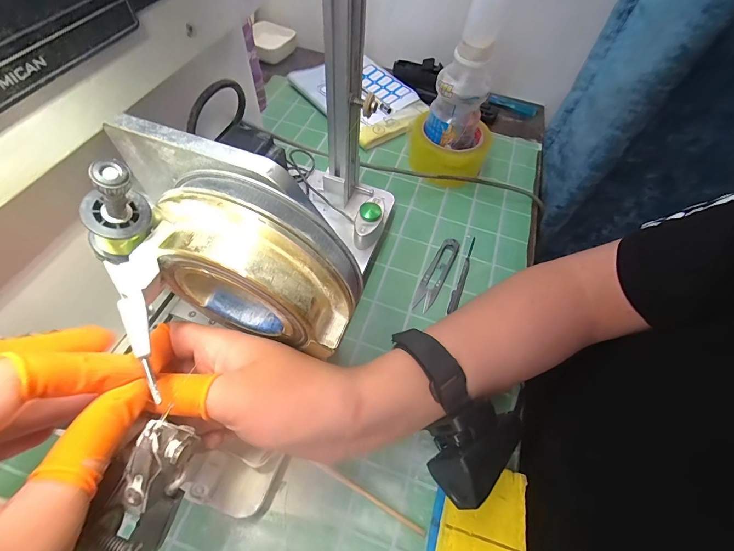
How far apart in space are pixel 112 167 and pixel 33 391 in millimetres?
91

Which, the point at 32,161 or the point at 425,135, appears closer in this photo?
the point at 32,161

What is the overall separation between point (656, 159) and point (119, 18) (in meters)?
0.662

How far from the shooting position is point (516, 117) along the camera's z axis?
536 millimetres

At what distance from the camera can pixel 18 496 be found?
0.369 ft

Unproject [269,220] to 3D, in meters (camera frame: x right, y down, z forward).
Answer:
(-0.043, -0.024, 0.150)

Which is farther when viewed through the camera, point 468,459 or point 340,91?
point 340,91

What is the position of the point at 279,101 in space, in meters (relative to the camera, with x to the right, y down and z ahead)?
(-0.139, -0.277, 0.541)

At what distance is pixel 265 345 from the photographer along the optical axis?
0.195 meters

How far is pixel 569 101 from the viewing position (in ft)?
1.563

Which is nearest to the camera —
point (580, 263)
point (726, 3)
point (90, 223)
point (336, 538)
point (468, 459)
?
point (90, 223)

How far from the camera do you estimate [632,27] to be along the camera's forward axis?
382mm

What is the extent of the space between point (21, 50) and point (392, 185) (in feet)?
1.215

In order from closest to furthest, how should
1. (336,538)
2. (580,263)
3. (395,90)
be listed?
1. (336,538)
2. (580,263)
3. (395,90)

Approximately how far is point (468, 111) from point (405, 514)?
16.04 inches

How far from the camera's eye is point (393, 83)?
1.795ft

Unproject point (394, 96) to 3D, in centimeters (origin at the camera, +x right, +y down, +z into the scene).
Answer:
(4.3, -27.5, 52.4)

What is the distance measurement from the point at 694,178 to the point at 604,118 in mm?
207

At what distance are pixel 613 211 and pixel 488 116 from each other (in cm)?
30.5

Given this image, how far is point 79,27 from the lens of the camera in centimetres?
16.0

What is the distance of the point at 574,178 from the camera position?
1.689 ft

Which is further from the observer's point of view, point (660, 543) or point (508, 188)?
point (508, 188)

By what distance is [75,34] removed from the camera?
0.522 ft
